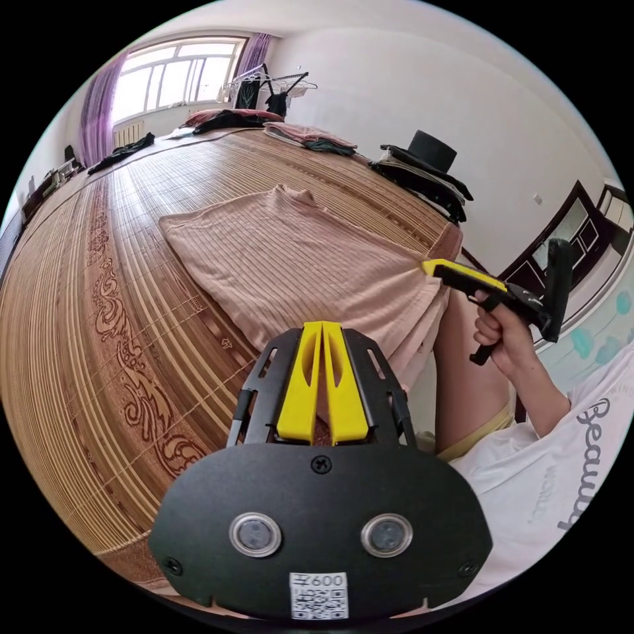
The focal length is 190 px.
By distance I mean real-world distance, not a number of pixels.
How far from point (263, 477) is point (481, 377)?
0.55 metres

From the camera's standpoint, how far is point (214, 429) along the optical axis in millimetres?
161

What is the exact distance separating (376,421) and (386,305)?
26.2cm

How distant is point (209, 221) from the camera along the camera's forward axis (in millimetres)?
300

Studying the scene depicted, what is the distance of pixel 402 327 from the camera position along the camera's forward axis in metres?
0.28

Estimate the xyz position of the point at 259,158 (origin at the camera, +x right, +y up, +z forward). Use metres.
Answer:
(-0.253, 0.688, 0.586)

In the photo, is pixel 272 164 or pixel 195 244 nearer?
pixel 195 244

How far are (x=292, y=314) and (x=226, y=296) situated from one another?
0.288 ft

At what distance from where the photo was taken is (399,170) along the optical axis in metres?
0.74

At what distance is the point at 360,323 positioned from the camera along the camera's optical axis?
10.57 inches

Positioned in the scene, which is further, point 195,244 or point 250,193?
point 250,193

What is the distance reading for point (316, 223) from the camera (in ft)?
1.22

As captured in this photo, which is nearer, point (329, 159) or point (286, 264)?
point (286, 264)

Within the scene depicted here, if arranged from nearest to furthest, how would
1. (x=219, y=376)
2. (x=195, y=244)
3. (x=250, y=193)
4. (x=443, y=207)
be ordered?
(x=219, y=376) → (x=195, y=244) → (x=250, y=193) → (x=443, y=207)

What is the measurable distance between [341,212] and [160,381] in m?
0.53

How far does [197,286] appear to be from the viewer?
0.778 feet

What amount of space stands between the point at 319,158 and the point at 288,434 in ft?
3.36

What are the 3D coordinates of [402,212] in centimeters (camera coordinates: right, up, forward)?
(28.5, 37.5, 53.9)

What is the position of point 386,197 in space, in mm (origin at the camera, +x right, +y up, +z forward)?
(241, 449, 564)

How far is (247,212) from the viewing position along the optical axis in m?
0.34

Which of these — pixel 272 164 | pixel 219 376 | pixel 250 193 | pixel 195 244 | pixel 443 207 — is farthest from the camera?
pixel 443 207

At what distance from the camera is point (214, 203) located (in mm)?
360

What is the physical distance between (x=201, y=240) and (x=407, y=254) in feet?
1.47
